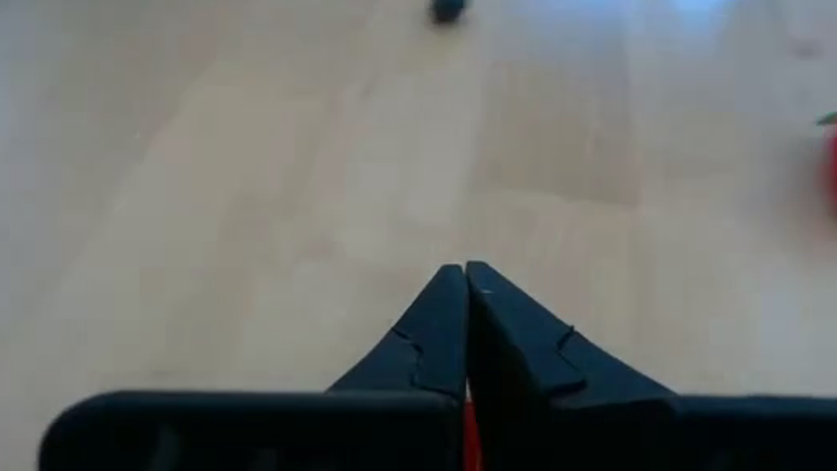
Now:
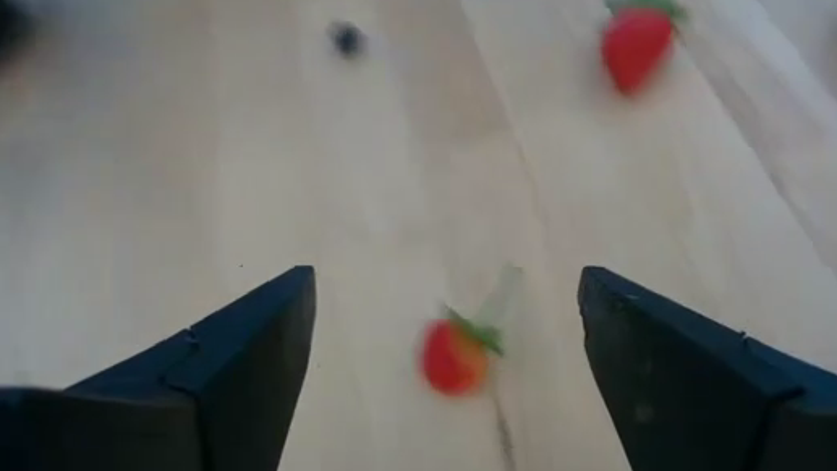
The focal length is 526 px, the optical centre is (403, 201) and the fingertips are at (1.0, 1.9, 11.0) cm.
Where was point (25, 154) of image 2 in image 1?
out of view
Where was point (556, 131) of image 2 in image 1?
[712, 233]
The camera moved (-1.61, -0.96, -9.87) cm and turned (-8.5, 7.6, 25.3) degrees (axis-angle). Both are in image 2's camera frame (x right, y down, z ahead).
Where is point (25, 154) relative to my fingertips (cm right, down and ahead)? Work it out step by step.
Same point in image 1: out of view, so can't triangulate
Estimated depth ~ 27.0 cm
Right of the camera ~ -19.7 cm
Down from the camera ~ -2.4 cm
From the fingertips = (right, down, depth) - fingertips = (-19.7, -2.4, 27.0) - (1.0, 1.9, 11.0) = (-20.7, -4.3, 16.0) cm
Between the fingers? no
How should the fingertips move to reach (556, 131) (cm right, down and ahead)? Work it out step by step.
Same point in image 1: (712, 233)
Lens distortion: small
With the camera's turn undone = (712, 233) rotated by (8.5, -7.6, -25.3) degrees = (600, 43)
Parallax in y = 43 - 131 = -88 px
Pixels from centre = 43 - 201 = -158 px
Depth = (focal length * move down - pixels from centre * move ahead) / parallax = (526 * (-0.96) - (-158) * (-9.87)) / (-88) = (-504.96 - 1559.46) / (-88) = -2064.42 / (-88) = 23.5 cm
Right of the camera = (x - centre x) * depth / focal length = (556 - 403) * 23.5 / 526 = 6.8 cm
Down from the camera = (y - centre y) * depth / focal length = (131 - 201) * 23.5 / 526 = -3.1 cm
From the fingertips = (right, down, depth) - fingertips = (6.8, -3.1, 23.5) - (1.0, 1.9, 11.0) = (5.8, -5.0, 12.5) cm
Between the fingers? no
